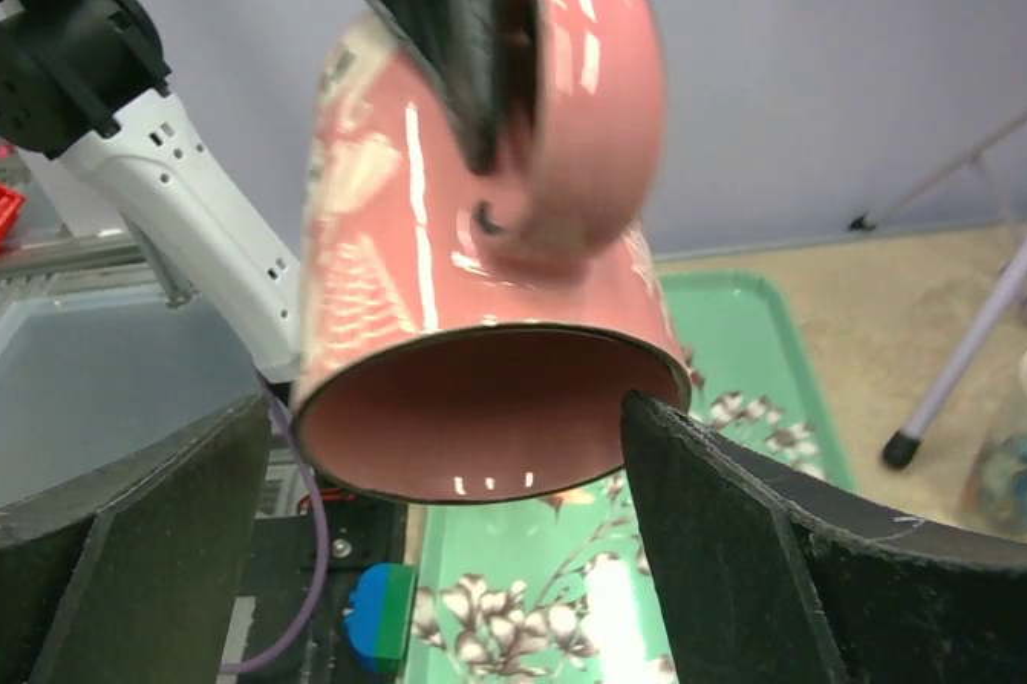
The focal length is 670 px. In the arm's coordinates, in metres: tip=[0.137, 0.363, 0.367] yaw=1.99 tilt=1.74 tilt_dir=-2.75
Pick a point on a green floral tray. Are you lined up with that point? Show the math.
Green floral tray: pixel (536, 611)
Going straight down, the gripper lands at: (438, 443)
Gap right in the image ~ 0.016 m
Gap up in the image ~ 0.143 m, ignoring height (the point only appears below the landing spot because of the viewpoint)
Image right, in the arm's axes = (cos(yaw), sin(yaw)) = (cos(1.99), sin(1.99)) = (-0.407, 0.913)
Image up, in the arm's axes = (-sin(yaw), cos(yaw)) = (-0.913, -0.407)
Move = gap right * image right + gap up * image up = 0.016 * (-0.407, 0.913) + 0.143 * (-0.913, -0.407) = (-0.137, -0.044) m
Target = tip + move = (0.137, 0.363) + (-0.137, -0.044) = (0.000, 0.319) m
Distance to move = sqrt((-0.137)**2 + (-0.044)**2) = 0.144 m
Lined up (within 0.02 m)? 0.144 >= 0.02, so no
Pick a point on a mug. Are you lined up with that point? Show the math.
Mug: pixel (485, 325)
Going straight down, the gripper lands at: (438, 443)
Gap right in the image ~ 0.015 m
Gap up in the image ~ -0.014 m, ignoring height (the point only appears above the landing spot because of the viewpoint)
Image right, in the arm's axes = (cos(yaw), sin(yaw)) = (cos(1.99), sin(1.99)) = (-0.407, 0.913)
Image up, in the arm's axes = (-sin(yaw), cos(yaw)) = (-0.913, -0.407)
Move = gap right * image right + gap up * image up = 0.015 * (-0.407, 0.913) + (-0.014) * (-0.913, -0.407) = (0.007, 0.019) m
Target = tip + move = (0.137, 0.363) + (0.007, 0.019) = (0.144, 0.382) m
Distance to move = sqrt(0.007**2 + 0.019**2) = 0.02025 m
Lined up (within 0.02 m)? 0.02025 >= 0.02, so no
